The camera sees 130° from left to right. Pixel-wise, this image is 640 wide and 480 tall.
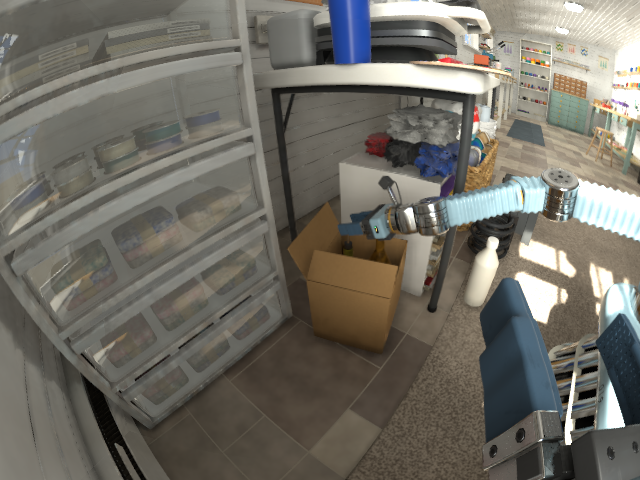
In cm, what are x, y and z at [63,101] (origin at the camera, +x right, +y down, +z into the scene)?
(-37.9, -20.5, 25.7)

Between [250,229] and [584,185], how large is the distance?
0.786 metres

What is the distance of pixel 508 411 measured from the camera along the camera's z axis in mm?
70

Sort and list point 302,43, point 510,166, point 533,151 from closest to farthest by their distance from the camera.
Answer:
1. point 302,43
2. point 510,166
3. point 533,151

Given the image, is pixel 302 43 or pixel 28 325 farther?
pixel 302 43

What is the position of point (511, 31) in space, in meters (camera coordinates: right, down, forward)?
(4.362, -4.750, 4.123)

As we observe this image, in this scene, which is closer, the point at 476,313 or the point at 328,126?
the point at 476,313

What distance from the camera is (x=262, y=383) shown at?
71.7 centimetres

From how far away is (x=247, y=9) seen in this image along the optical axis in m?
0.799

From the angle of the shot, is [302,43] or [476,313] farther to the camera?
[476,313]

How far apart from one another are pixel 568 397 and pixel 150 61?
1040 mm

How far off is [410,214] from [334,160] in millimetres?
1032

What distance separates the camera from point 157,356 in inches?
21.68

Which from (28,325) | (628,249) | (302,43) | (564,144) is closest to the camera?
(28,325)

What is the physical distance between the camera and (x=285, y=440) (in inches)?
22.61

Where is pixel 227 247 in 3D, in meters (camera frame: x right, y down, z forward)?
(-0.208, 0.017, 0.613)

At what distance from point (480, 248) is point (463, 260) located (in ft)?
0.339

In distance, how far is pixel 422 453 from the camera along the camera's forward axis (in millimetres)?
508

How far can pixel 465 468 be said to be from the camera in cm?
44.9

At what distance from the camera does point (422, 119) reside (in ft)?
2.203

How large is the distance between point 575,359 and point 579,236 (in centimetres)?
119.5

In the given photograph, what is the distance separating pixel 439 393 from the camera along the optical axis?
2.092 ft

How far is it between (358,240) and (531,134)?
13.789 ft
